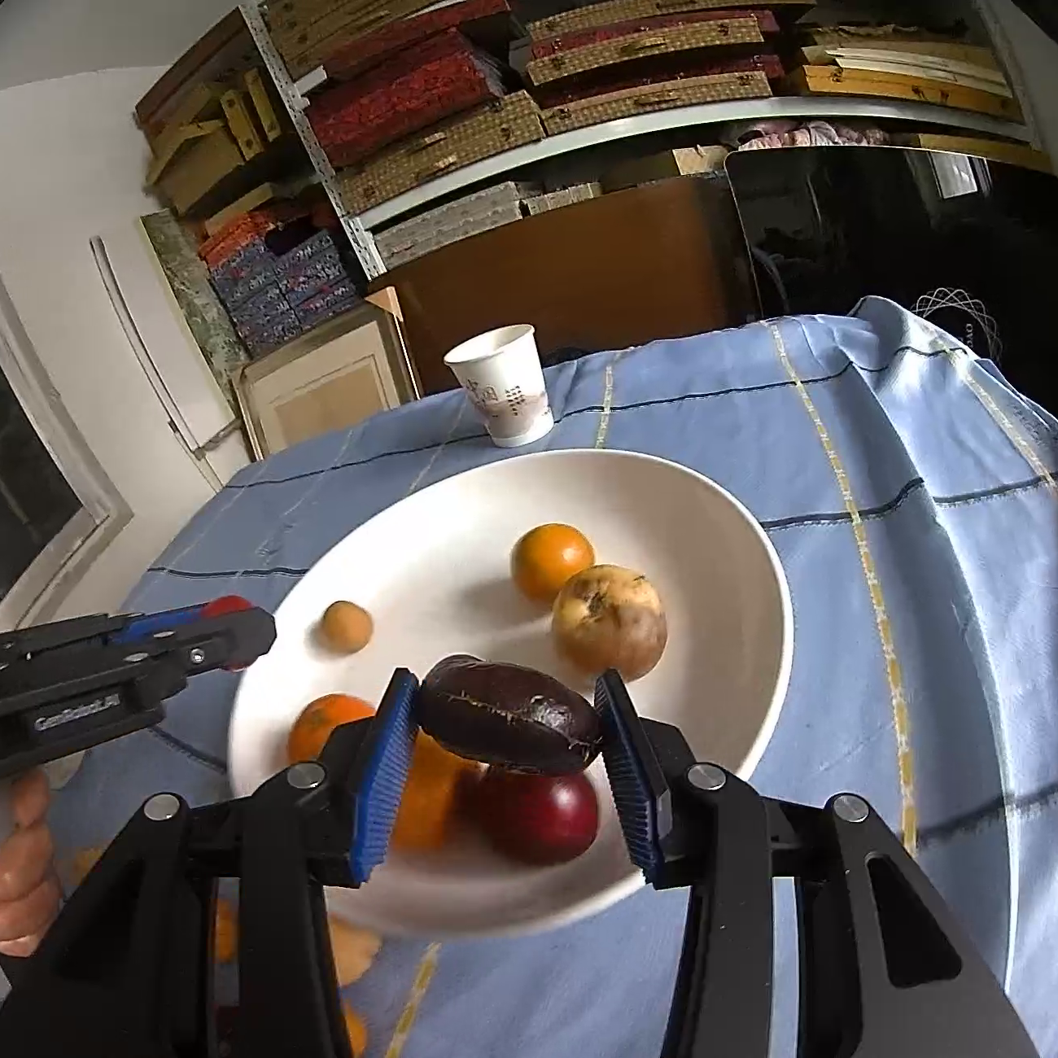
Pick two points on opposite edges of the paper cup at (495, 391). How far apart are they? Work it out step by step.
Real span ≈ 6.0 cm
Endpoints: (469, 400), (542, 376)
Span in pixels = √((542 - 469)² + (400 - 376)²) = 77 px
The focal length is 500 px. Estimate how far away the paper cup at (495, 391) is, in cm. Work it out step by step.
Depth = focal length · real span / span in pixels = 500 · 6.0 / 77 = 39.0 cm
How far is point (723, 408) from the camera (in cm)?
33.7
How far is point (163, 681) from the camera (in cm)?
12.0
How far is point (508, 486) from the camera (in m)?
0.302
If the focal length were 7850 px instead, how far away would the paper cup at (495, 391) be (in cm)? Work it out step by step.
Depth = focal length · real span / span in pixels = 7850 · 6.0 / 77 = 611.7 cm
